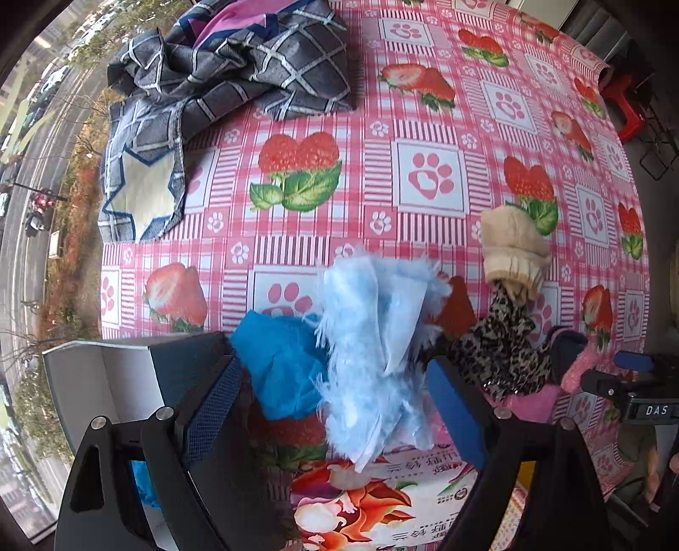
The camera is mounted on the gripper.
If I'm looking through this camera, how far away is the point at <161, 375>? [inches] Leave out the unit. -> 5.0
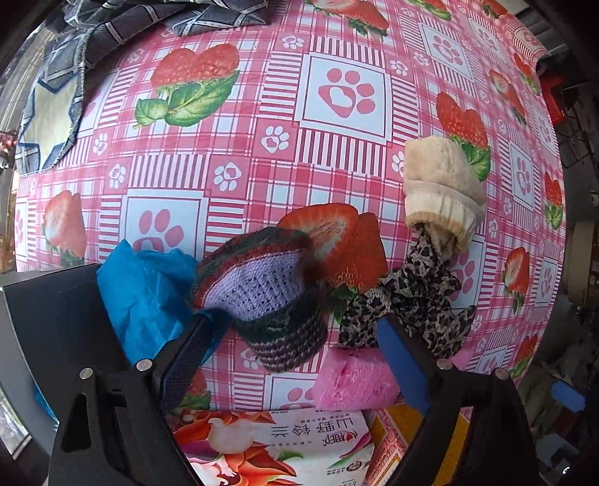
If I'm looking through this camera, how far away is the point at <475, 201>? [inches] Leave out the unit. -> 4.4
